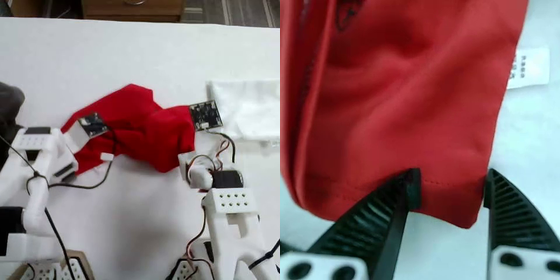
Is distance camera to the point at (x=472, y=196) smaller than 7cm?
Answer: No
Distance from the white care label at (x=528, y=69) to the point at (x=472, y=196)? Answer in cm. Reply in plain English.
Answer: That's roughly 6.1cm.
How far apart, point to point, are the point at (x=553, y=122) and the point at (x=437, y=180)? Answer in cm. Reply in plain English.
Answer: The distance is about 5.6cm.
